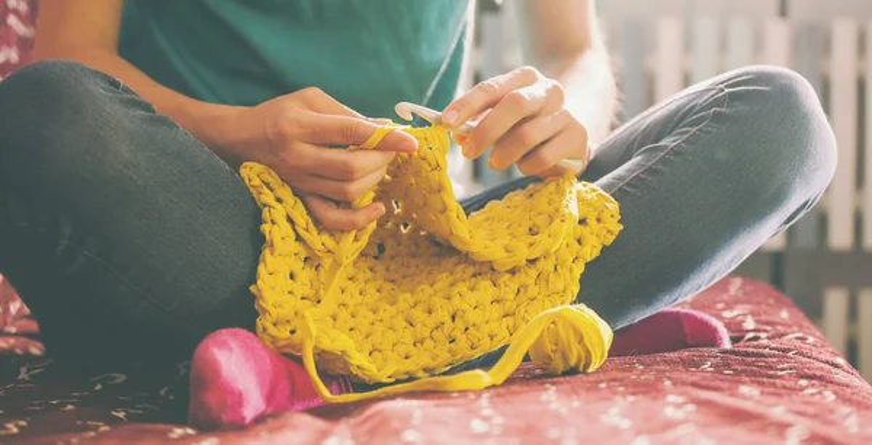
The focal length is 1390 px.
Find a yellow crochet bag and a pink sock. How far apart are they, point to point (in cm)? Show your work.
Yellow crochet bag: pixel (433, 277), depth ~ 125.1 cm
Pink sock: pixel (247, 381), depth ~ 108.3 cm
Gap in the image plane ~ 16.2 cm
Depth gap = 125.1 - 108.3 = 16.8 cm
Straight-line distance = sqrt(gap in the image plane**2 + depth gap**2) = sqrt(16.2**2 + 16.8**2) = 23.3 cm
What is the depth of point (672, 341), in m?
1.39
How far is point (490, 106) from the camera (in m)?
1.24
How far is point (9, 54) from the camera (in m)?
1.59
